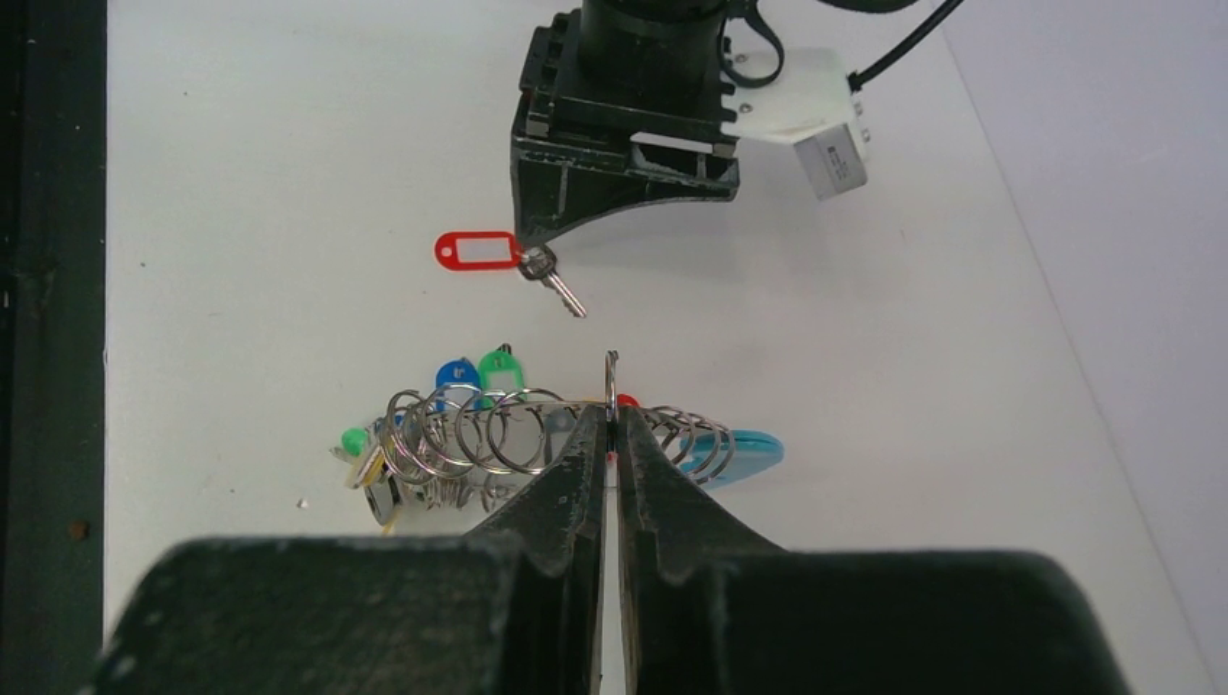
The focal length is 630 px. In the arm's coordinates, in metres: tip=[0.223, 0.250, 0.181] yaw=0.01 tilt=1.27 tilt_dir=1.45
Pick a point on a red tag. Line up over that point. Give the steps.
Red tag: pixel (467, 249)
Where the gripper would land: (473, 501)
Gap right in the image ≈ -0.014 m
Gap up in the image ≈ 0.135 m
Image right, in the arm's axes = (cos(yaw), sin(yaw)) = (cos(0.01), sin(0.01)) = (1.000, 0.010)
Image up, in the arm's axes = (-sin(yaw), cos(yaw)) = (-0.010, 1.000)
Move = gap right · image right + gap up · image up = -0.014 · (1.000, 0.010) + 0.135 · (-0.010, 1.000) = (-0.015, 0.135) m
New position = tip + move = (0.223, 0.250) + (-0.015, 0.135) = (0.208, 0.385) m
Length of the move = √((-0.015)² + 0.135²) = 0.136 m
Already lined up (within 0.02 m)? 0.136 ≥ 0.02, so no
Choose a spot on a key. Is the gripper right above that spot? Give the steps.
Key: pixel (539, 259)
Where the gripper would land: (473, 501)
Gap right in the image ≈ 0.027 m
Gap up in the image ≈ 0.137 m
Image right, in the arm's axes = (cos(yaw), sin(yaw)) = (cos(0.01), sin(0.01)) = (1.000, 0.010)
Image up, in the arm's axes = (-sin(yaw), cos(yaw)) = (-0.010, 1.000)
Move = gap right · image right + gap up · image up = 0.027 · (1.000, 0.010) + 0.137 · (-0.010, 1.000) = (0.026, 0.137) m
New position = tip + move = (0.223, 0.250) + (0.026, 0.137) = (0.249, 0.387) m
Length of the move = √(0.026² + 0.137²) = 0.139 m
Lined up (within 0.02 m)? 0.139 ≥ 0.02, so no
